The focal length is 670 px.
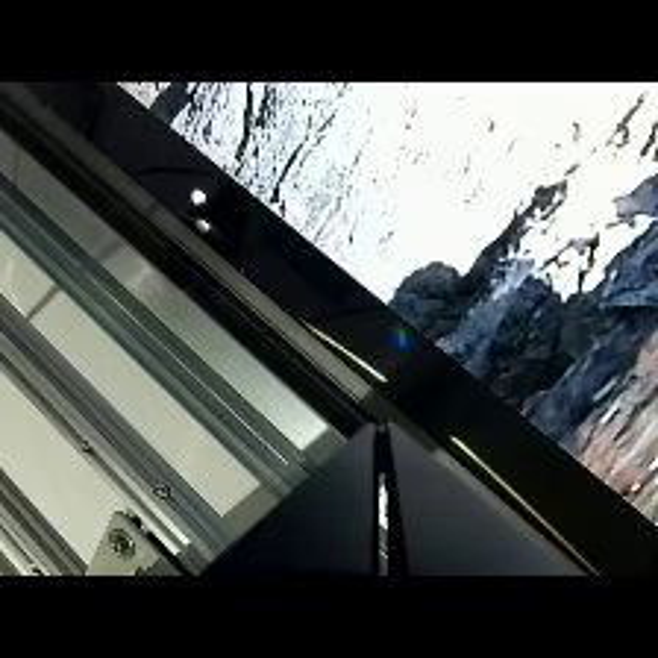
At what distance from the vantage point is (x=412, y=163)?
0.814ft

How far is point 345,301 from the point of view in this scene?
10.90 inches

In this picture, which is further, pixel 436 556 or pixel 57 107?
pixel 57 107

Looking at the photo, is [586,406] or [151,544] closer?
[586,406]

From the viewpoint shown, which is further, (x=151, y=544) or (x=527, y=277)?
(x=151, y=544)

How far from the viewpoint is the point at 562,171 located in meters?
0.23

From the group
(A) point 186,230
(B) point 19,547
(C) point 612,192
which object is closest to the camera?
(C) point 612,192

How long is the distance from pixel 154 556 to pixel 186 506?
0.126ft

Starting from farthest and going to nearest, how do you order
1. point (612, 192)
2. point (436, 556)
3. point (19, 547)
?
point (19, 547) > point (612, 192) > point (436, 556)

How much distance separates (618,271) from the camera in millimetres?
227

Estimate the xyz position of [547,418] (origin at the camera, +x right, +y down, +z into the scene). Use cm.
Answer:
(9.8, 2.0, 25.2)

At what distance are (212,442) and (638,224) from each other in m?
0.21

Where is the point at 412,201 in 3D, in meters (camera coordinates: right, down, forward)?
(0.047, -0.062, 0.252)

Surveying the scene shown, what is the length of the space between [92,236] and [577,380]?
229 millimetres

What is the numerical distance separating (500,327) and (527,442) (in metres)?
0.05

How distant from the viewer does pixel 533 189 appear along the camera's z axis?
9.12 inches

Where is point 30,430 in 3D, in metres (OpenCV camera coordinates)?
(-0.149, 0.038, 0.393)

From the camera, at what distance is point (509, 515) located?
270mm

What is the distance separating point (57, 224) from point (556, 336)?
24.2 centimetres

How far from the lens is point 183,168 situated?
0.29 meters

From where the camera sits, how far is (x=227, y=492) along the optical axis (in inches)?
13.29

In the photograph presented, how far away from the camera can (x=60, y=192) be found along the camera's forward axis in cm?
33.2
